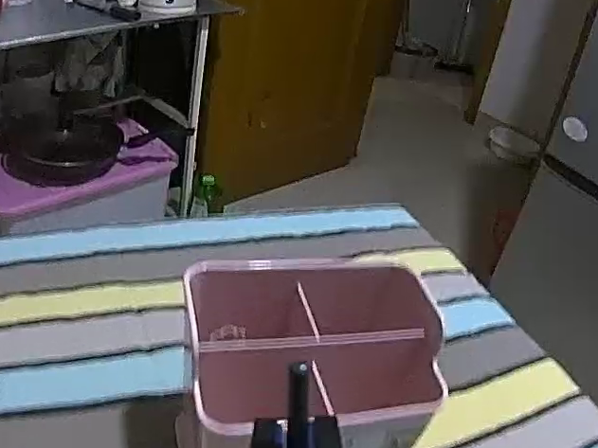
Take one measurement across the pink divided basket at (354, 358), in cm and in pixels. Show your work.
Real size ≈ 15.1 cm
Edge pixels: (194, 384), (444, 381)
Apparent size = √((444 − 194)² + (384 − 381)²) = 250 px
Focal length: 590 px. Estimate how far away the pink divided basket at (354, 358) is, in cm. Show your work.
Distance = focal length × real size ÷ apparent size = 590 × 15.1 ÷ 250 = 35.6 cm
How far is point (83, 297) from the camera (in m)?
0.507
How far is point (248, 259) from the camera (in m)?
0.603
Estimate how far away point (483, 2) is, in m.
3.670
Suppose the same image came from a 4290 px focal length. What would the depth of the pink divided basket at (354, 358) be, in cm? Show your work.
Distance = focal length × real size ÷ apparent size = 4290 × 15.1 ÷ 250 = 259.1 cm
